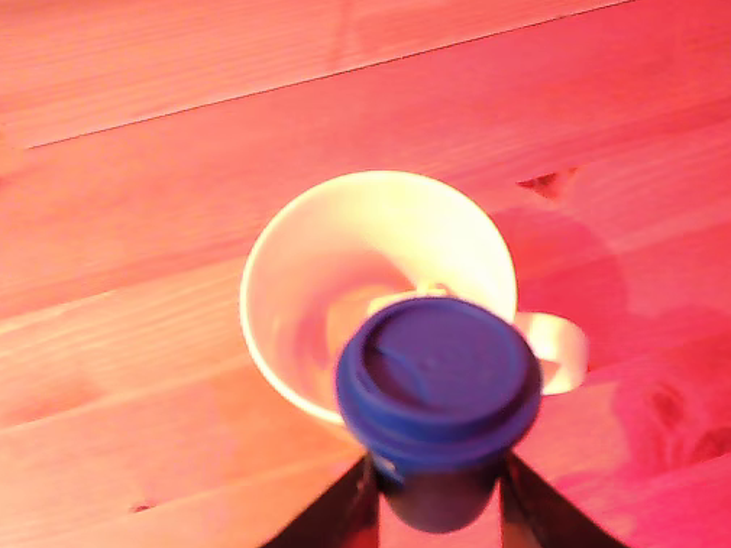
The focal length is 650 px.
Q1. Would you mind estimating how wide the blue coffee capsule is?
A1. About 28 mm

Q2. Tell me which of the blue coffee capsule and the coffee cup is more distant from the lens.
A2. The coffee cup

Q3. what depth is the bench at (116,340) at
A3. About 267 mm

